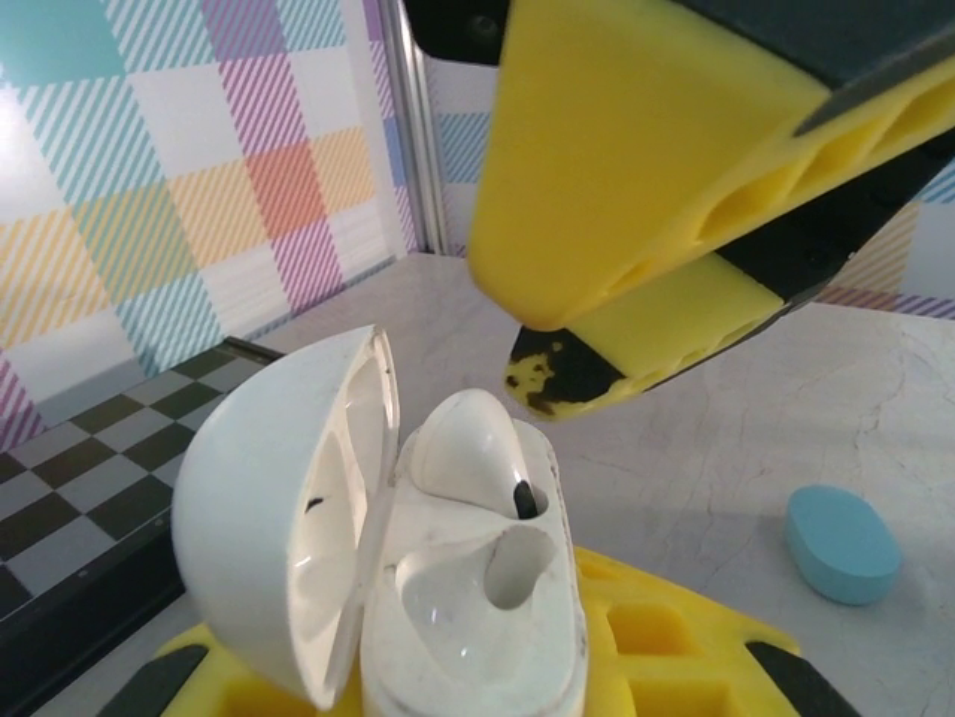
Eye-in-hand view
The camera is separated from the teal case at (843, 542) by 27.3 cm.
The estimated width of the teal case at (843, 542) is 4.8 cm.
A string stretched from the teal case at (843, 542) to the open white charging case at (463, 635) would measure 28.9 cm.
